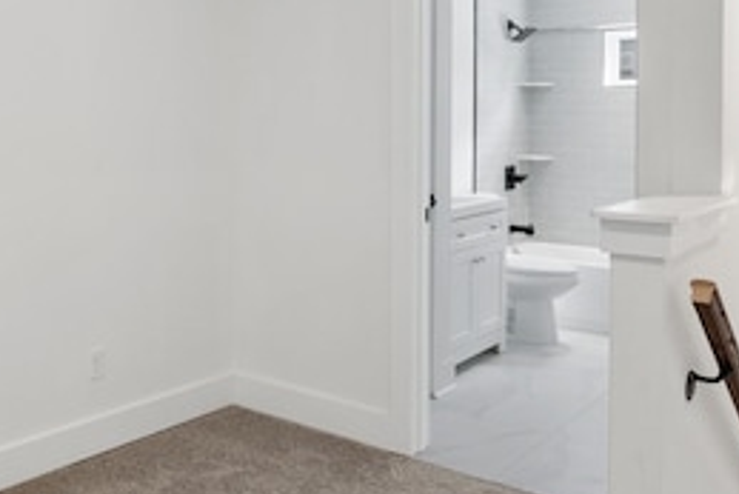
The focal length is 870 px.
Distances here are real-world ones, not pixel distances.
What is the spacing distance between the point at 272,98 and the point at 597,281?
2.90 m

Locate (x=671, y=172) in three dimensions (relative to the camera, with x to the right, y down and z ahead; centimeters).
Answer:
(90, -25, 284)

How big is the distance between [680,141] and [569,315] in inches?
134

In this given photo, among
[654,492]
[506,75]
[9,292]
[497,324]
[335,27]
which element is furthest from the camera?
[506,75]

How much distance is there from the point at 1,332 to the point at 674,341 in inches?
87.7

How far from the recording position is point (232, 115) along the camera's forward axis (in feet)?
13.3

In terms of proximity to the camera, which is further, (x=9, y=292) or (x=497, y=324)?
(x=497, y=324)

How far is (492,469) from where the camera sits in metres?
3.67

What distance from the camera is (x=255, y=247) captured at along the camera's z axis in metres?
4.09

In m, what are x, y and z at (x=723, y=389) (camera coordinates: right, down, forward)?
(1.08, 0.42, 3.04)

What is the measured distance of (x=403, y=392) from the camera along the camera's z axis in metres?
3.73

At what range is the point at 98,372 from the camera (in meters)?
3.53

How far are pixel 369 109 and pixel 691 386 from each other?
1.63 m

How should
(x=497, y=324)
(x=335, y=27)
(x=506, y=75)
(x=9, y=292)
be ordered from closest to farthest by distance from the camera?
(x=9, y=292), (x=335, y=27), (x=497, y=324), (x=506, y=75)

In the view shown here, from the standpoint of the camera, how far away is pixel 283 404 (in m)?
4.05

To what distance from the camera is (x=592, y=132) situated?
6358mm

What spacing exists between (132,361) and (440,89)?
189 cm

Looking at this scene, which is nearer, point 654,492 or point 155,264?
point 654,492

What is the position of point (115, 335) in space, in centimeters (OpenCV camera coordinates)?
(-107, 36, 360)

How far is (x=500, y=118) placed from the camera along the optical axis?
6288mm

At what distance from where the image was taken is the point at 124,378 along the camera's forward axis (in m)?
3.66

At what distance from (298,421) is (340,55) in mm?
1622
